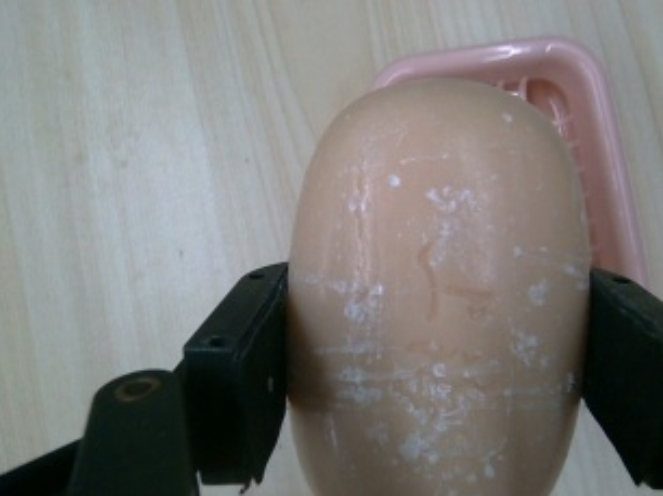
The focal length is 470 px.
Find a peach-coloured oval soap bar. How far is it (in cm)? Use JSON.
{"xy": [440, 252], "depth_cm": 6.9}
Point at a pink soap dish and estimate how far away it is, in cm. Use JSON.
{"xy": [542, 70], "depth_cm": 16.6}
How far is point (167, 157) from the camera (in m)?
0.19
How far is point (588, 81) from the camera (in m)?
0.16
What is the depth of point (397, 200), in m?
0.07
